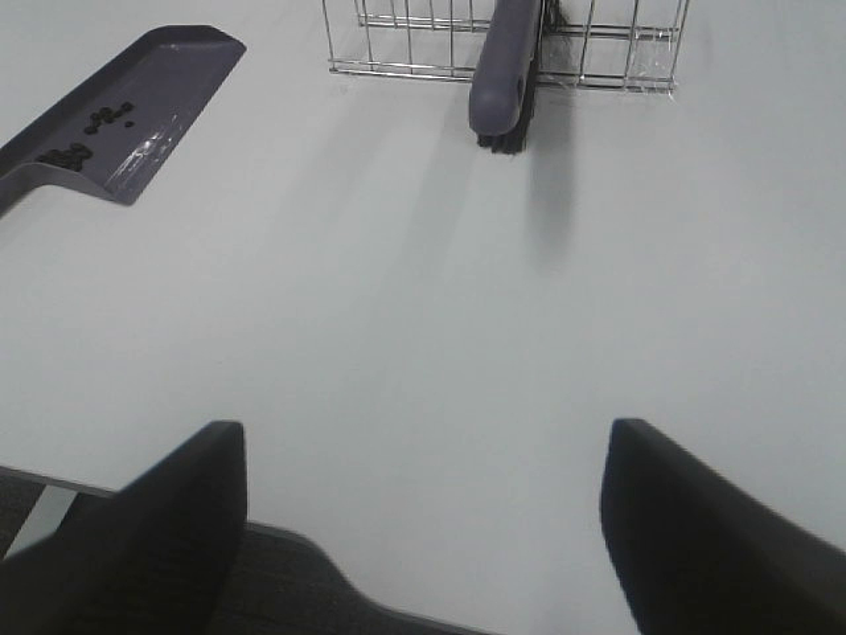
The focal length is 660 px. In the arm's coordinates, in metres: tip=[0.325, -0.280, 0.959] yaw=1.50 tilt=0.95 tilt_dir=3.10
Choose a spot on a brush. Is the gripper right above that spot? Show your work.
Brush: at (509, 68)
Where the gripper would land: (432, 629)
Offset right in the picture ~ 0.045 m
Offset up in the picture ~ 0.252 m
Picture right, in the arm's axes = (cos(yaw), sin(yaw)) = (cos(1.50), sin(1.50)) = (0.071, 0.997)
Picture up, in the arm's axes = (-sin(yaw), cos(yaw)) = (-0.997, 0.071)
Move = offset right * picture right + offset up * picture up = 0.045 * (0.071, 0.997) + 0.252 * (-0.997, 0.071) = (-0.248, 0.063) m
Goal = tip + move = (0.325, -0.280) + (-0.248, 0.063) = (0.077, -0.217) m
Length of the move = sqrt((-0.248)**2 + 0.063**2) = 0.256 m
Lined up (within 0.02 m)? 0.256 >= 0.02, so no
